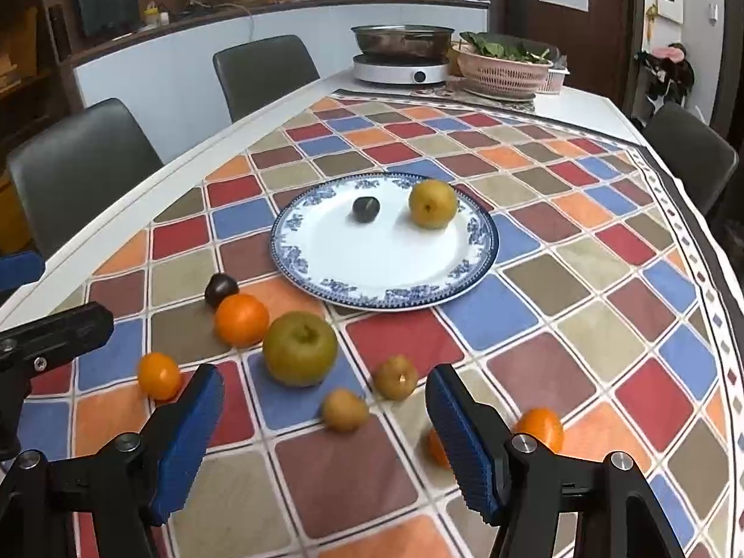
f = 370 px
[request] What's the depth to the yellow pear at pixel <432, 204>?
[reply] ~33.1 cm
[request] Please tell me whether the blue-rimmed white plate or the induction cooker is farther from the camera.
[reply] The induction cooker
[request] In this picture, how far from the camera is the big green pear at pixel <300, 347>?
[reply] ~21.6 cm
